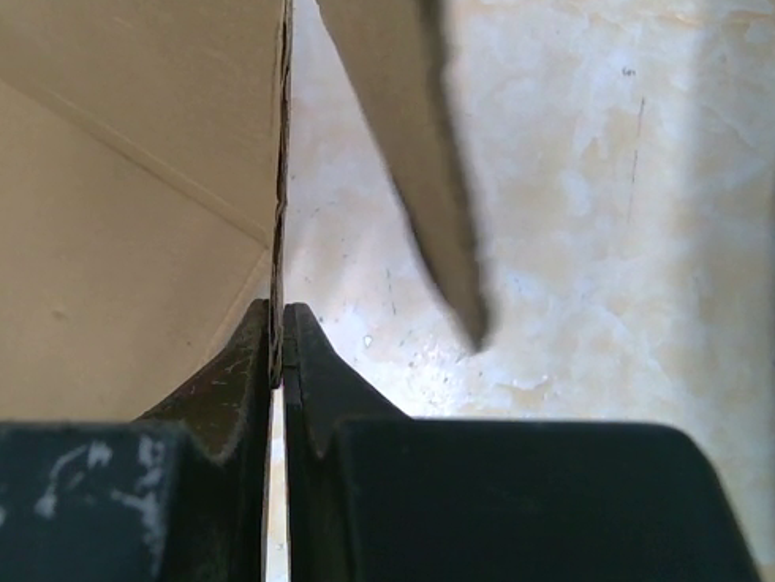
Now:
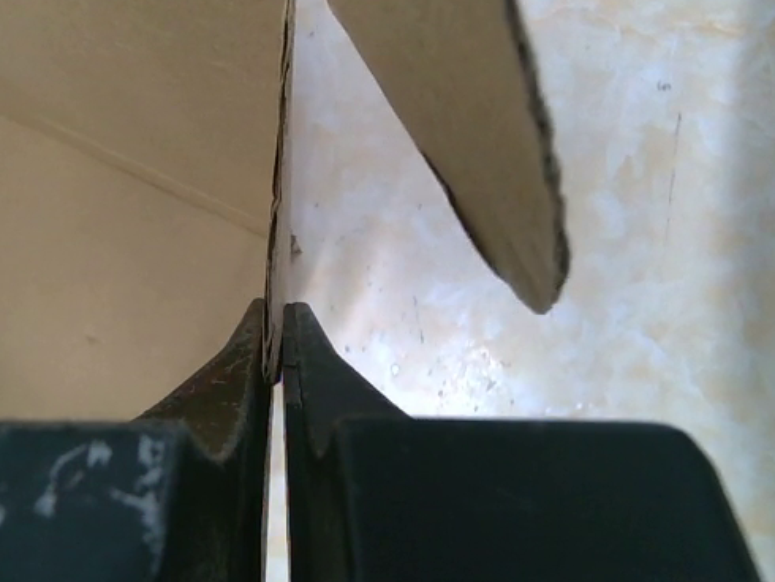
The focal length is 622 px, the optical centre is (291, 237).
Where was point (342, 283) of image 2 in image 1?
[317, 255]
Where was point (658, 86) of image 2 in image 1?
[623, 71]
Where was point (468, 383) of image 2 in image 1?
[439, 355]
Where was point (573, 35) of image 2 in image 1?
[544, 20]
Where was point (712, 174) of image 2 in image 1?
[672, 157]
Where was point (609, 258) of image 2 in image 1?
[575, 235]
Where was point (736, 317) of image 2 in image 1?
[692, 293]
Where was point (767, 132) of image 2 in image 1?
[723, 118]
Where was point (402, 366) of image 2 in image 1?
[374, 337]
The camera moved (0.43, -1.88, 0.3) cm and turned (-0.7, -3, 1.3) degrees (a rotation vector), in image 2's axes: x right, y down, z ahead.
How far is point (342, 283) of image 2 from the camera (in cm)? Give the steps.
Match in image 1: (317, 255)
Lens distortion: small
Without the rotation = (317, 255) rotated by (0.7, 3, -1.3) degrees = (350, 246)
Disparity in y = 246 - 283 = -37 px
Pixels from centre = 246 - 237 = 9 px
Depth = (focal length * move down - pixels from centre * move ahead) / disparity = (622 * (-1.88) - 9 * 0.3) / (-37) = (-1169.36 - 2.7) / (-37) = -1172.06 / (-37) = 31.7 cm
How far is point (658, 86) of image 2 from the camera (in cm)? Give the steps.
Match in image 1: (623, 71)
Lens distortion: small
Without the rotation = (623, 71) rotated by (0.7, 3, -1.3) degrees = (663, 50)
Disparity in y = 50 - 86 = -36 px
Pixels from centre = 50 - 237 = -187 px
Depth = (focal length * move down - pixels from centre * move ahead) / disparity = (622 * (-1.88) - (-187) * 0.3) / (-36) = (-1169.36 - (-56.1)) / (-36) = -1113.26 / (-36) = 30.9 cm
